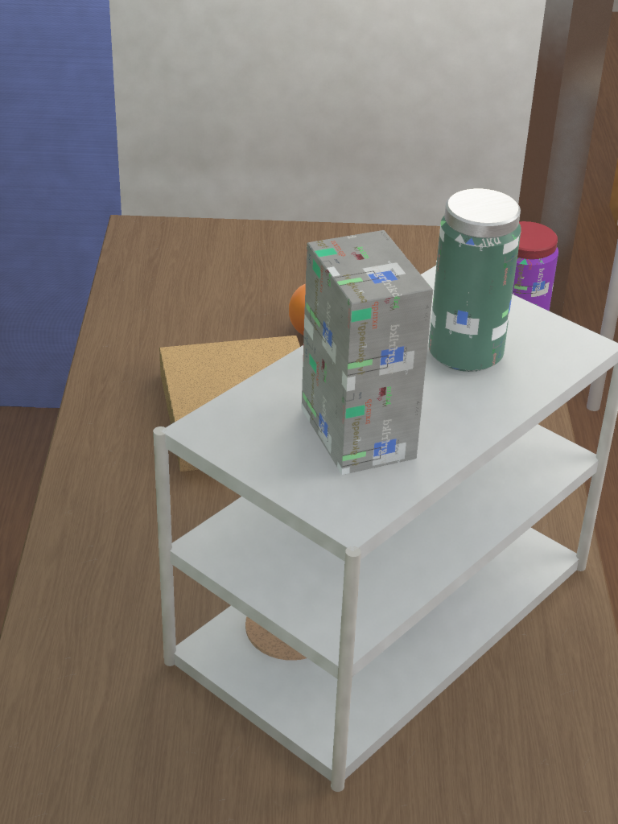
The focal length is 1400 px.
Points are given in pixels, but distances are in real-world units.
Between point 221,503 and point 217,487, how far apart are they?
28 mm

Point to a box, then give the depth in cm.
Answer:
[364,349], 106.9 cm

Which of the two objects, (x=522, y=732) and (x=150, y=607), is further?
(x=150, y=607)

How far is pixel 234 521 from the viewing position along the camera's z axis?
1.29 m

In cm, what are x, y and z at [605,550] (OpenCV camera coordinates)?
(55.5, 25.8, 261.5)

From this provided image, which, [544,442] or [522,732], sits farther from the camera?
[544,442]

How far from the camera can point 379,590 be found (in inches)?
48.21

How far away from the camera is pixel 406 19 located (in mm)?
2042

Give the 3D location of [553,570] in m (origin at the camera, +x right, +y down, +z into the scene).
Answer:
(0.253, 0.164, 1.445)

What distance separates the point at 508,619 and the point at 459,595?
0.181ft

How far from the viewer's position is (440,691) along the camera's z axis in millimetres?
1326

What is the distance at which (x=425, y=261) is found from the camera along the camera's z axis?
1961 millimetres

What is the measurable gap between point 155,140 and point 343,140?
0.29 m

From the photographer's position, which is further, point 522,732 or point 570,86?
point 570,86

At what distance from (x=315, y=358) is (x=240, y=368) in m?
0.53

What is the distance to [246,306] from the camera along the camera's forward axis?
185.5 centimetres

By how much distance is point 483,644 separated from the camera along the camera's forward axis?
1.36 m

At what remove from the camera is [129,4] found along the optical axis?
80.09 inches
